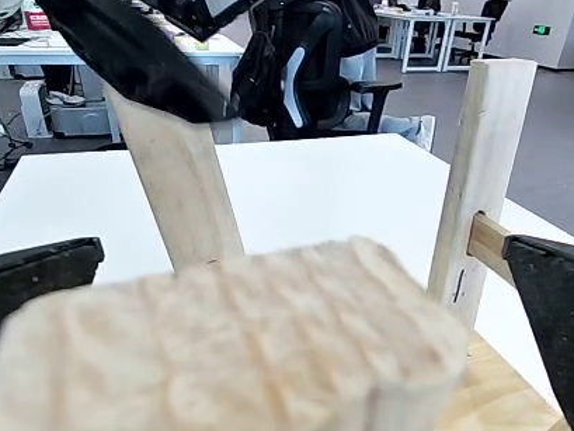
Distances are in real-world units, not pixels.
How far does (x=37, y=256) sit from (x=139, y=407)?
0.06m

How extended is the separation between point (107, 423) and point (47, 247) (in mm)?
62

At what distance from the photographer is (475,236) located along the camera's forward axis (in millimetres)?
226

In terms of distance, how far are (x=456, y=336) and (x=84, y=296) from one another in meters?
0.05

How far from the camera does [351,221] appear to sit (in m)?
0.57

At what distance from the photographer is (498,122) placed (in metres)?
0.20

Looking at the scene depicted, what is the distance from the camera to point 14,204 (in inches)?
23.10

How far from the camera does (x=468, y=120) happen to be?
201mm

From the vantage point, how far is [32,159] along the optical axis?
728 mm

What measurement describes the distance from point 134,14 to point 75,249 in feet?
0.22

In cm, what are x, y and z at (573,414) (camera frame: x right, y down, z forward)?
(4.9, 3.4, 7.1)

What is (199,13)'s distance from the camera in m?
0.16

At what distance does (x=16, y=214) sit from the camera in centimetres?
56.2

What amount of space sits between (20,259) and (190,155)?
99mm

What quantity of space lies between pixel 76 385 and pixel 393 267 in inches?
1.54

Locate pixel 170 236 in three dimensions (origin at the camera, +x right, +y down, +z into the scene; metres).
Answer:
(-0.049, 0.009, 0.180)

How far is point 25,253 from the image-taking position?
0.267 ft

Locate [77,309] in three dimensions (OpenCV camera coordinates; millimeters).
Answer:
(-24, 11, 49)
